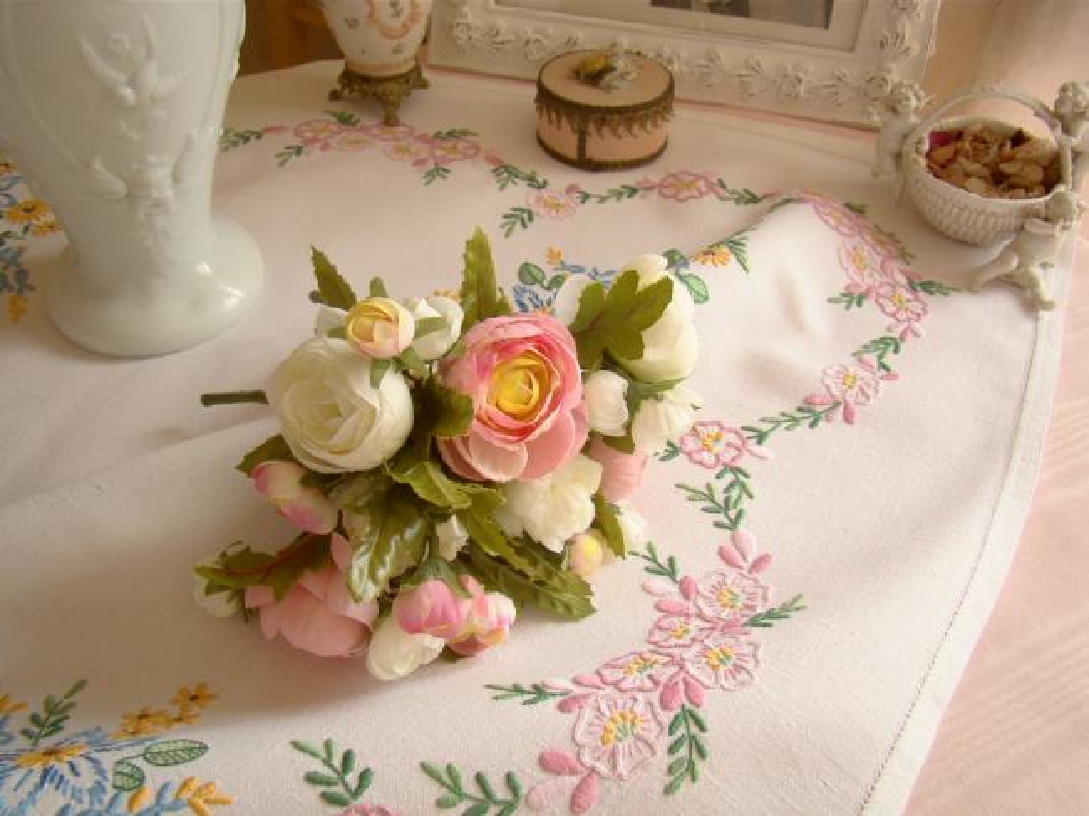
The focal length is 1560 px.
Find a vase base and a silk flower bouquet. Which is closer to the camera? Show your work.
Vase base: pixel (159, 300), depth ≈ 86.0 cm
Silk flower bouquet: pixel (456, 461), depth ≈ 66.5 cm
Depths: 66.5 < 86.0
Closer to the camera: silk flower bouquet
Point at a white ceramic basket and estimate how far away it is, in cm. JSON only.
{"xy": [962, 201], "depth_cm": 92.8}
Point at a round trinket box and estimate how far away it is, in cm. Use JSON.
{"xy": [603, 109], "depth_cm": 96.2}
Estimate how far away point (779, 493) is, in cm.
79.7
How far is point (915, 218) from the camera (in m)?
0.97
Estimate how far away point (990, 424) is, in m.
0.84
